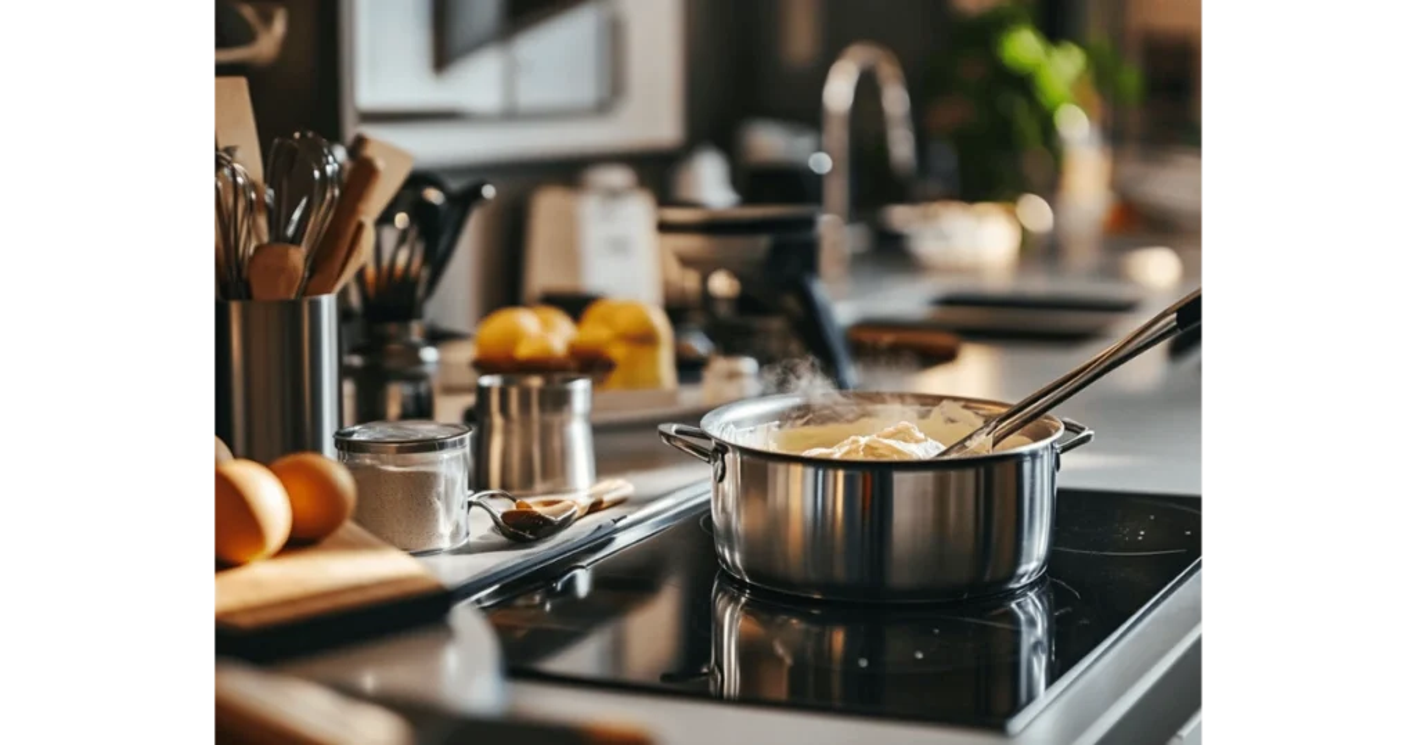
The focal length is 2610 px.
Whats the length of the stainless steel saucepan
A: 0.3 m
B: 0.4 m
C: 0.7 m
A: 0.3 m

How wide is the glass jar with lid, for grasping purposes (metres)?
0.1 m

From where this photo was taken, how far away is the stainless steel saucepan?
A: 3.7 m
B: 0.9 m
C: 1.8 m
C: 1.8 m

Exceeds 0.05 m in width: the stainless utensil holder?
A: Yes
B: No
A: Yes

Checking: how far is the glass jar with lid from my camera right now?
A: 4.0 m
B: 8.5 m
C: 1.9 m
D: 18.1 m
C: 1.9 m

